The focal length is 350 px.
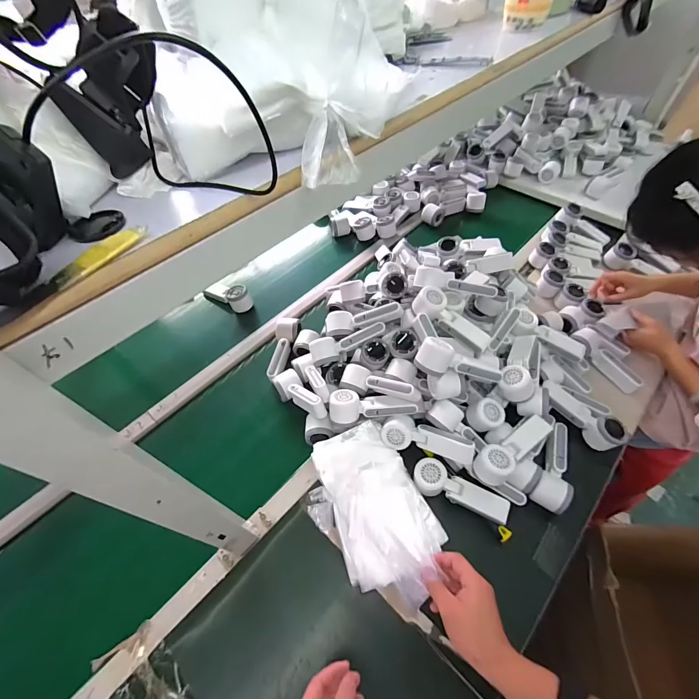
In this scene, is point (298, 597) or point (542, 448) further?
point (542, 448)

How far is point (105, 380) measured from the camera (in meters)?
0.887

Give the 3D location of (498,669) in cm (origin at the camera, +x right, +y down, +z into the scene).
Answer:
(16.2, 34.8, 38.0)

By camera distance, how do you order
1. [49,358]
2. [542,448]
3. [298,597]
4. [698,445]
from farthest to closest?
[698,445], [542,448], [298,597], [49,358]

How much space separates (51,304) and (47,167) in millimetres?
80

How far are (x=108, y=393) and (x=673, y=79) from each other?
6.734ft

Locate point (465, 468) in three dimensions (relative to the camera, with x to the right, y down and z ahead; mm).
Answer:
(218, 223, 657)

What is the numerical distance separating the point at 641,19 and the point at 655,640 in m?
1.630

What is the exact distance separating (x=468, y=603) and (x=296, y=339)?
0.594m

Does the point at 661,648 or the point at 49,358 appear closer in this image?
the point at 49,358

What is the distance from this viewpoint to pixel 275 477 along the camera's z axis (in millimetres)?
695

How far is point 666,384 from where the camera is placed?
2.641 ft

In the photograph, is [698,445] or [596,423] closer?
[596,423]

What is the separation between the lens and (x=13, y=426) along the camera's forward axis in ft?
0.725

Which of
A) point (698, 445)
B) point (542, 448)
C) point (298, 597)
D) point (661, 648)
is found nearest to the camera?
point (298, 597)

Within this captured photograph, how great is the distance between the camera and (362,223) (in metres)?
1.085

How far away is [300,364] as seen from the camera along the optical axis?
2.538ft

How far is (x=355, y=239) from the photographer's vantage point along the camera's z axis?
1.124m

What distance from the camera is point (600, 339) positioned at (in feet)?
2.613

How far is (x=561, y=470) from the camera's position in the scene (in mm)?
636

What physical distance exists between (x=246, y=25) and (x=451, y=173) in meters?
1.132

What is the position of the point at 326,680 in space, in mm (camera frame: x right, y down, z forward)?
(-26, 388, 410)

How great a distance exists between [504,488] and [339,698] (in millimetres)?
398
